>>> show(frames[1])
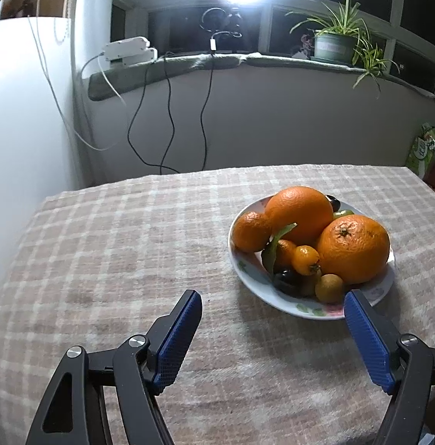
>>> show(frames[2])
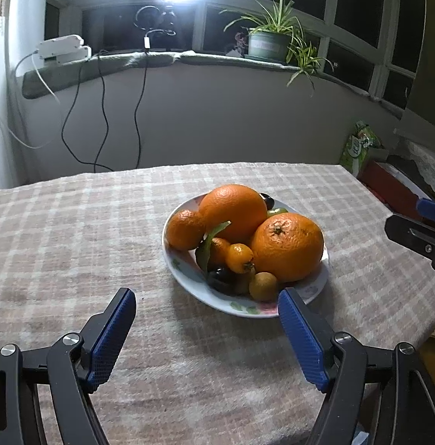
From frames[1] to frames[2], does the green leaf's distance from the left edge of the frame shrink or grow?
shrink
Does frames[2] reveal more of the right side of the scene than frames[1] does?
yes
